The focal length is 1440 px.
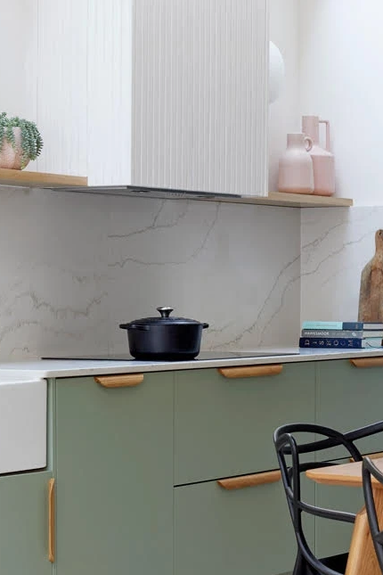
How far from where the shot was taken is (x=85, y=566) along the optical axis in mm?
4096

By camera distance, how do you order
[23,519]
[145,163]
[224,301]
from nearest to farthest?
1. [23,519]
2. [145,163]
3. [224,301]

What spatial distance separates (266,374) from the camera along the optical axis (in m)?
4.78

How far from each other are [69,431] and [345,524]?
1.66m

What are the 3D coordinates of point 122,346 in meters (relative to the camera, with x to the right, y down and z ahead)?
(-0.25, 0.21, 5.16)

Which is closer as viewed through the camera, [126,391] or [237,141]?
[126,391]

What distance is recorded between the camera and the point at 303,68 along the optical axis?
609cm

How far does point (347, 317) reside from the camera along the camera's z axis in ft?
19.4

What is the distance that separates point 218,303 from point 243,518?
1.17m

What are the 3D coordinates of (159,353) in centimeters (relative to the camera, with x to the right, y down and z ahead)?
(-10, 21, 462)

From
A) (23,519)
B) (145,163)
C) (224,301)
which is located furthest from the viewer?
(224,301)

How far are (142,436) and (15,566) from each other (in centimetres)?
62

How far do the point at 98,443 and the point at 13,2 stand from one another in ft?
5.11

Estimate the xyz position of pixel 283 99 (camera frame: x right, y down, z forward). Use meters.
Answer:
(0.38, -0.78, 5.98)

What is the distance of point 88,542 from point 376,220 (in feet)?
7.49

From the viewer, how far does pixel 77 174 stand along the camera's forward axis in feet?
15.3

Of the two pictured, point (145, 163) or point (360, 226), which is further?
point (360, 226)

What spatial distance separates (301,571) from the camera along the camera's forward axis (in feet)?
10.4

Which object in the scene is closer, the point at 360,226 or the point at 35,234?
the point at 35,234

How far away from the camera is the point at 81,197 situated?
5008mm

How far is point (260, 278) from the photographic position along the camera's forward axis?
585cm

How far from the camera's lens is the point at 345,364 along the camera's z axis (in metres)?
5.20

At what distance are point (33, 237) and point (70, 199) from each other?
231 mm
